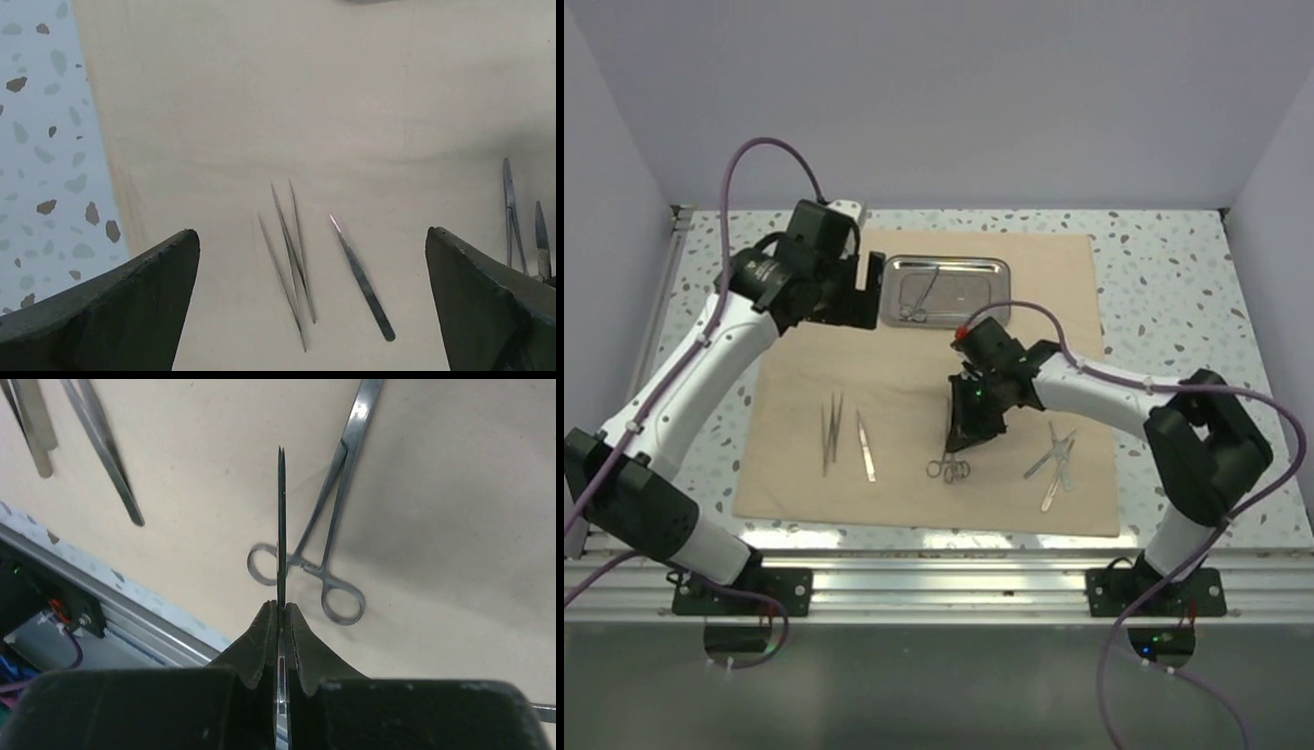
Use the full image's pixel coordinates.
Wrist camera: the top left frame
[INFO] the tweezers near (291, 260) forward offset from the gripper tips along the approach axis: 10.7cm
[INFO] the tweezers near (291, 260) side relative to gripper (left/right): left
